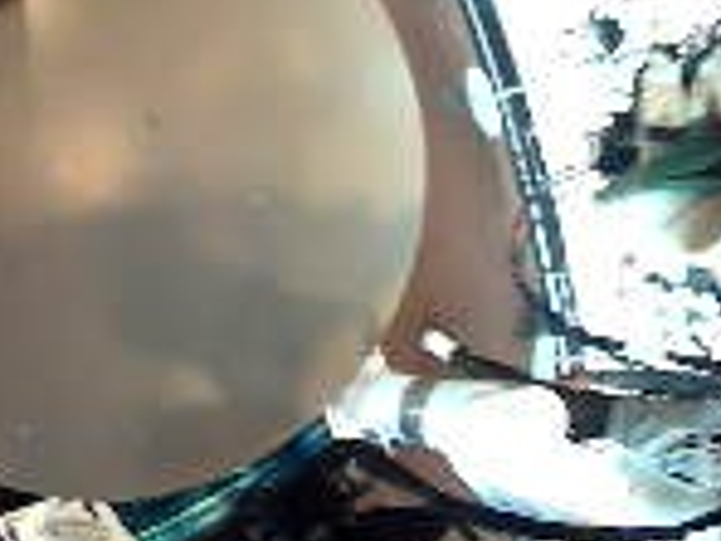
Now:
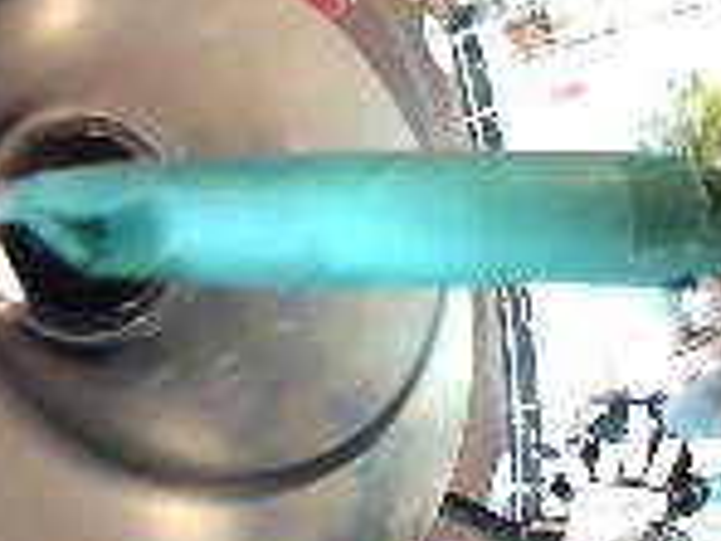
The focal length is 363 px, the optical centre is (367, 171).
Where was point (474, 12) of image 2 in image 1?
out of view
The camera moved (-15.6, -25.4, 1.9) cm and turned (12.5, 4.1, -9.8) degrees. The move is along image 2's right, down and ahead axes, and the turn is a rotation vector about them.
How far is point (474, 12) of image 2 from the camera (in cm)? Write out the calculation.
Match in image 1: out of view, so can't triangulate
Estimated depth ~ 370.4 cm
